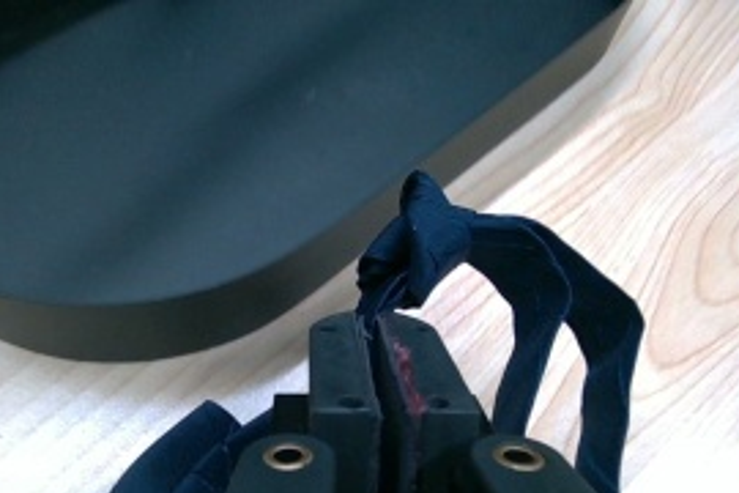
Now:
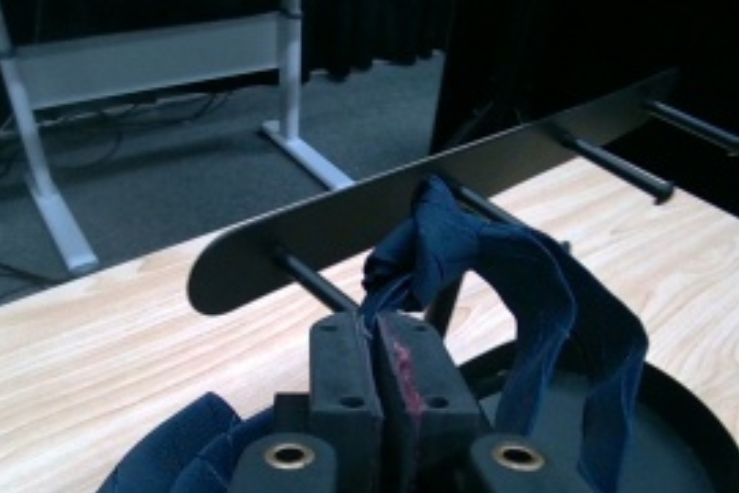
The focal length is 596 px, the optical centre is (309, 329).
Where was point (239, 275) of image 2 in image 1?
moved
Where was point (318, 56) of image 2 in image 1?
out of view
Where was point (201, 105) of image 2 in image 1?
out of view
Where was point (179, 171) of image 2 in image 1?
out of view
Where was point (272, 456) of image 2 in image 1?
on the gripper
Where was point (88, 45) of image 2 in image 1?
out of view
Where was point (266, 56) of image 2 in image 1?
out of view
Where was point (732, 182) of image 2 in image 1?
out of view
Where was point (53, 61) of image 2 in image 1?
out of view
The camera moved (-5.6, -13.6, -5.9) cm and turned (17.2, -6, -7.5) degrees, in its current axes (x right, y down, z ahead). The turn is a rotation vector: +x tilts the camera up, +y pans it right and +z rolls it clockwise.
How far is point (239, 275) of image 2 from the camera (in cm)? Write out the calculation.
Same point in image 1: it moved, so can't triangulate
Estimated depth ≈ 14.3 cm
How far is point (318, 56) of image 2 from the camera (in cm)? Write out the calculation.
Same point in image 1: out of view, so can't triangulate
Estimated depth ≈ 216.2 cm
